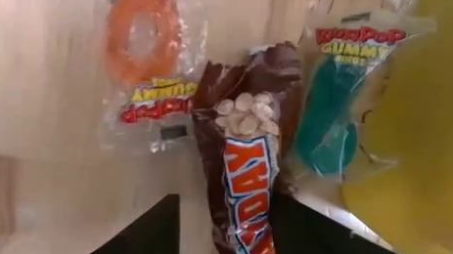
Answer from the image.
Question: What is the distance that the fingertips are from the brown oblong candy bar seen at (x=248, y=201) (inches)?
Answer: About 0.6 inches.

